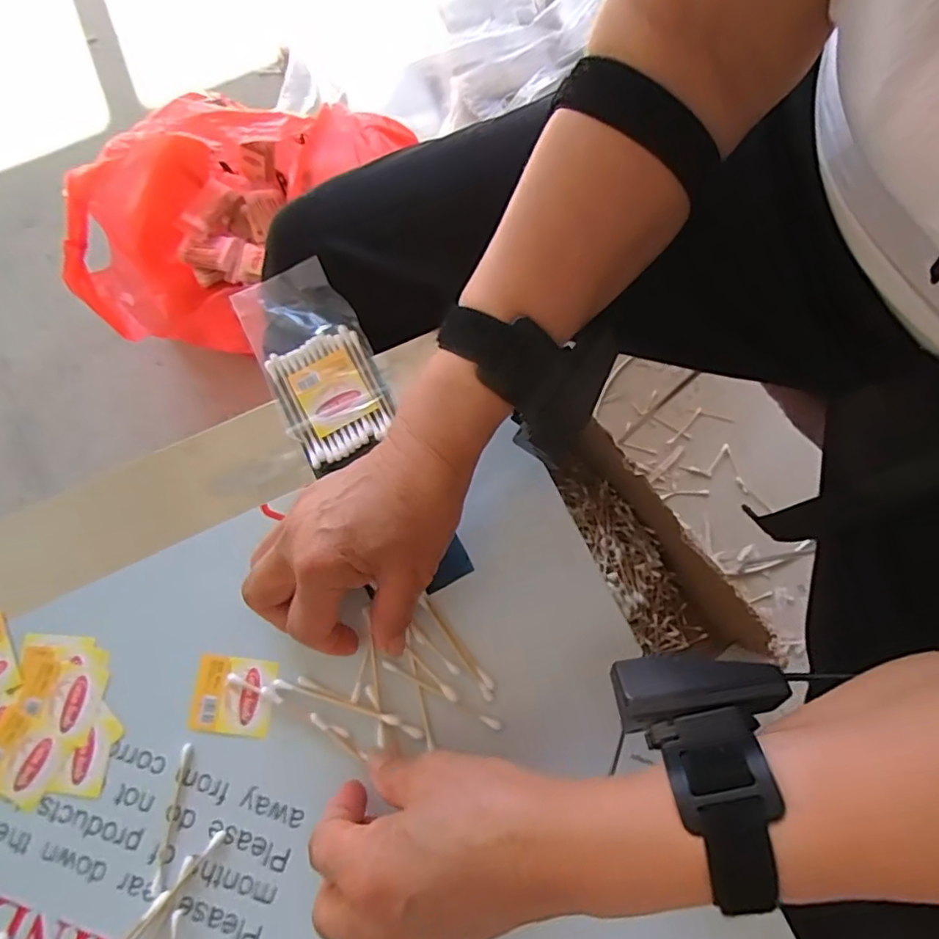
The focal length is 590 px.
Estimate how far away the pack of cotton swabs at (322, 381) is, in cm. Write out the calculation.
Opposite edges: (276, 275), (358, 456)
Actual span: about 12.0 cm
Span in pixels = sqrt((358 - 276)^2 + (456 - 275)^2) = 199 px
Distance from the camera = focal length * actual span / span in pixels = 590 * 12.0 / 199 = 35.6 cm
